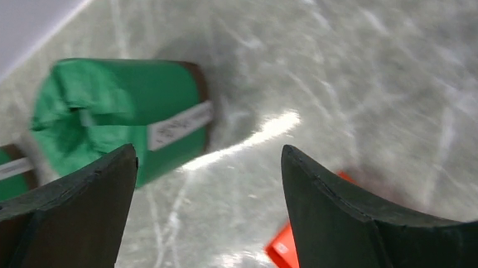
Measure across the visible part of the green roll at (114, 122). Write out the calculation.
Real size: about 14.4 cm
Edges: (32, 120), (207, 125)
Size in the image = sqrt((207 - 32)^2 + (125 - 120)^2) = 175 px
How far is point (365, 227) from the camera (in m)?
0.06
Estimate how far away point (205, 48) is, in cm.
31.4
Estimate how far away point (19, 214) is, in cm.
6.9
